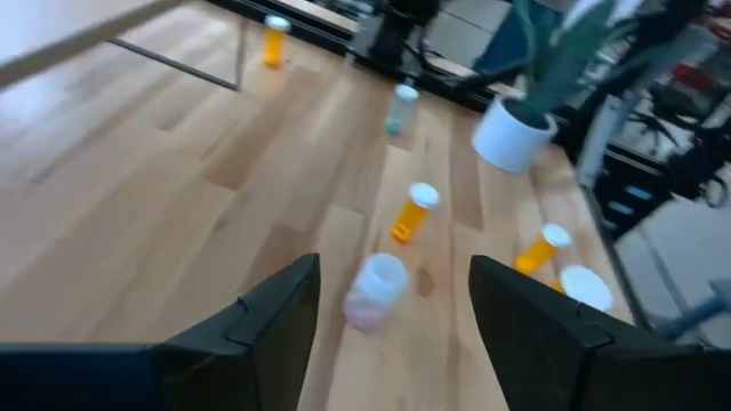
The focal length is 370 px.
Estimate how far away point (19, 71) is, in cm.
17.2
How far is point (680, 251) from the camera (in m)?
2.199
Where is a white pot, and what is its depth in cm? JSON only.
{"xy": [508, 143], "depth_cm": 51.8}
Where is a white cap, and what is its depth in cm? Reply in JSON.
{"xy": [585, 285], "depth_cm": 32.0}
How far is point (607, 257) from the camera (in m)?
0.479
